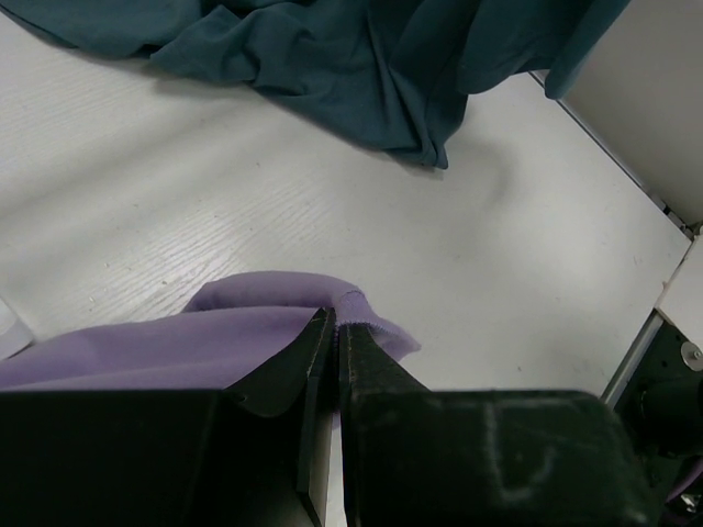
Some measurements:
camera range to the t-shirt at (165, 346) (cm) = 25
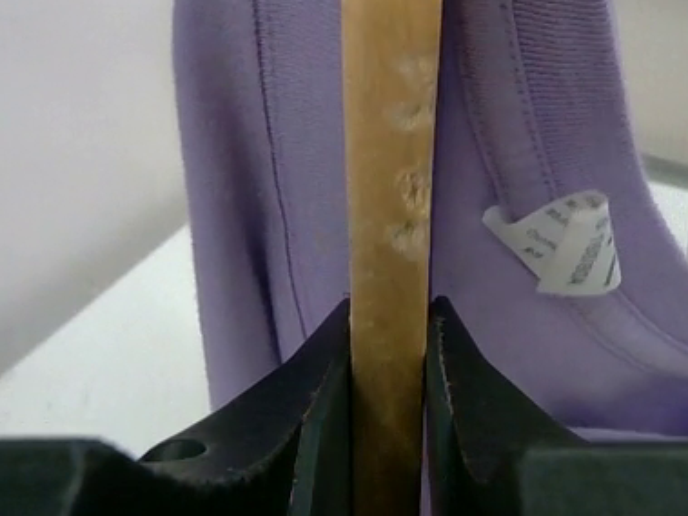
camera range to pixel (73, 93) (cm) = 69
